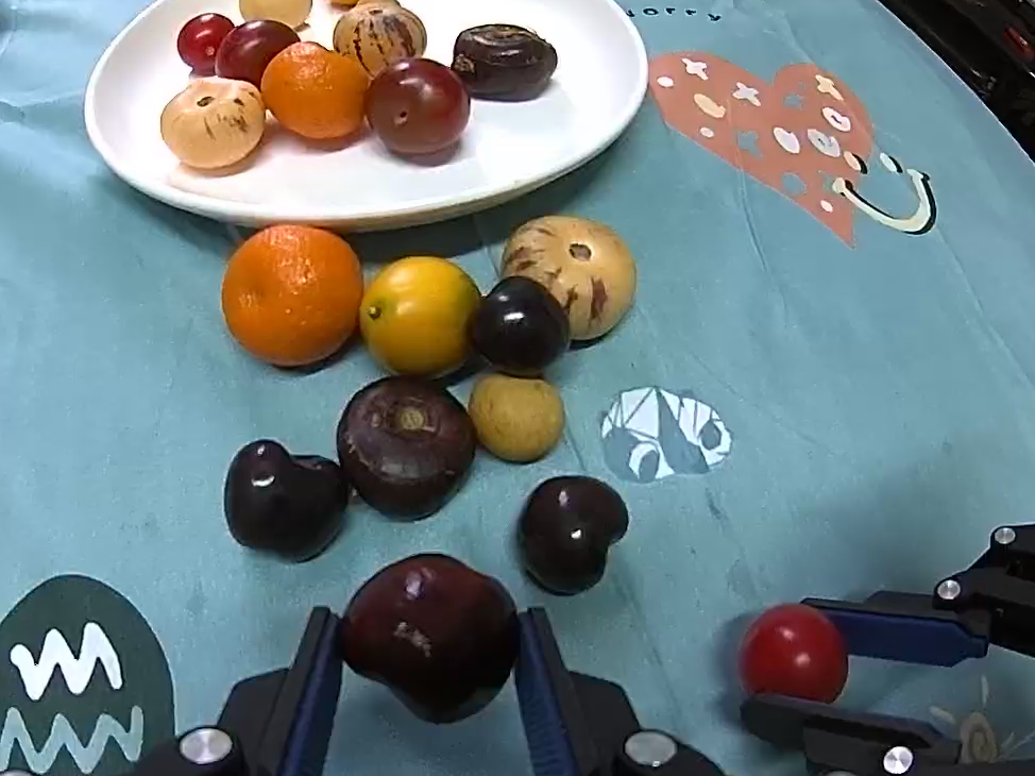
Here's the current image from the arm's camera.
- what move in the camera's directions, left/right, up/down and forward/back, gets the white plate @ (532, 144) to where the dark red plum @ (430, 648) is?
(a) 4.4 centimeters to the right; 16.2 centimeters up; 13.8 centimeters back
(b) 4.4 centimeters to the left; 16.2 centimeters up; 13.8 centimeters back
(c) 4.4 centimeters to the right; 16.2 centimeters down; 13.8 centimeters back
(d) 4.4 centimeters to the left; 16.2 centimeters down; 13.8 centimeters back
- (d)
- Is the dark red plum narrow enough to grasp if the fingers open to 5 centimeters?
(a) Yes
(b) No
- (a)
